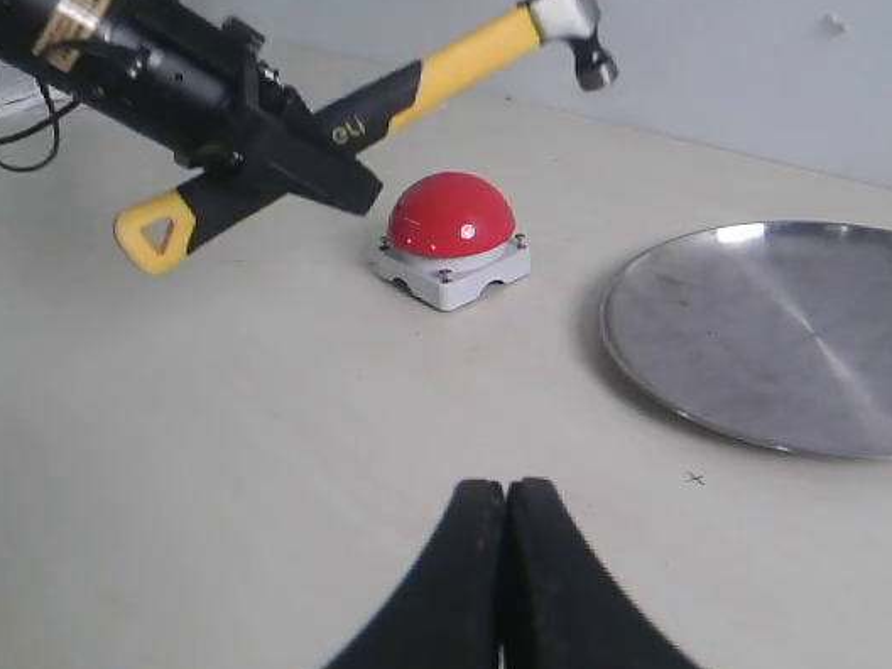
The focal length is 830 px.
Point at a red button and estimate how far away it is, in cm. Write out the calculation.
Pixel: (453, 215)
Edge pixels: (392, 215), (512, 215)
Apparent span = 512 - 392 = 120 px
Physical span ~ 8.4 cm
Distance = focal length * physical span / apparent span = 830 * 8.4 / 120 = 58.1 cm
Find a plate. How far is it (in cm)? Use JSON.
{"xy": [825, 340], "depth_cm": 50.2}
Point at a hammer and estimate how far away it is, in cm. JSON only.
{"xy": [205, 206], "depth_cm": 44.6}
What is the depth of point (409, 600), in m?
0.084
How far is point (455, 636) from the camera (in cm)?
7.7
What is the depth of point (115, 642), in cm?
36.2
